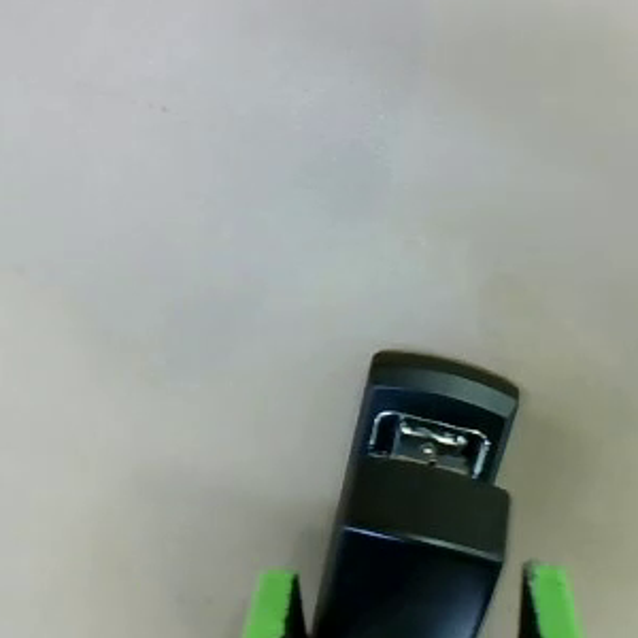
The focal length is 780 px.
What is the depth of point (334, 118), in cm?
15.3
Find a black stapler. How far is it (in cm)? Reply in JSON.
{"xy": [409, 547], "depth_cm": 11.9}
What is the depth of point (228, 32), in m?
0.149
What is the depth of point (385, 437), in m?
0.164
